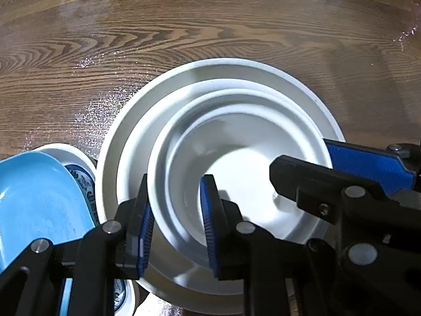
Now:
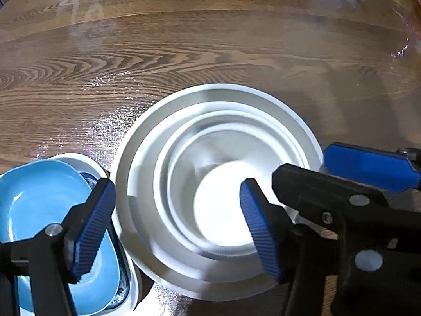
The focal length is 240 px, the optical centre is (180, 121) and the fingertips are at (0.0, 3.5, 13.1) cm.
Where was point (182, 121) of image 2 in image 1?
[181, 103]
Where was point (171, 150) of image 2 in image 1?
[170, 136]
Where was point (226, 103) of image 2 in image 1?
[234, 81]
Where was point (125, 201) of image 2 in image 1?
[115, 198]
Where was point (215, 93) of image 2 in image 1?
[220, 69]
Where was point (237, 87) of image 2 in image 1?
[245, 62]
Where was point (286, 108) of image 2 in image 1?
[303, 85]
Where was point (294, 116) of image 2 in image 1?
[314, 94]
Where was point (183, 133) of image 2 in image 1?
[183, 117]
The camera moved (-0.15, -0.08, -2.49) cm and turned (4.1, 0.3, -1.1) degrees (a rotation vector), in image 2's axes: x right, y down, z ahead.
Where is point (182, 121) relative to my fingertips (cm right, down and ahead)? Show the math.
Match in image 1: (181, 103)
Lens distortion: small
With the camera's turn undone = (181, 103) rotated by (-4.1, -0.3, 1.1) degrees = (180, 120)
Shift in x = 180 - 182 = -2 px, too small to triangulate
Estimated depth ≈ 15.7 cm
Right of the camera = (x - centre x) × depth / focal length = (182 - 180) × 15.7 / 240 = 0.1 cm
Down from the camera = (y - centre y) × depth / focal length = (121 - 121) × 15.7 / 240 = 0.0 cm
Offset = (right, down, depth) - fingertips = (0.1, 0.0, 15.7) - (0.0, 3.5, 13.1) = (0.1, -3.5, 2.6) cm
Between the fingers? no
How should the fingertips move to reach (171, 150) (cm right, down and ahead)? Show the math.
Match in image 1: (170, 136)
Lens distortion: small
With the camera's turn undone = (170, 136) rotated by (-4.1, -0.3, 1.1) degrees = (168, 153)
Shift in x = 168 - 171 = -3 px, too small to triangulate
Estimated depth ≈ 13.6 cm
Right of the camera = (x - centre x) × depth / focal length = (171 - 180) × 13.6 / 240 = -0.5 cm
Down from the camera = (y - centre y) × depth / focal length = (150 - 121) × 13.6 / 240 = 1.6 cm
Offset = (right, down, depth) - fingertips = (-0.5, 1.6, 13.6) - (0.0, 3.5, 13.1) = (-0.5, -1.9, 0.5) cm
Between the fingers? maybe
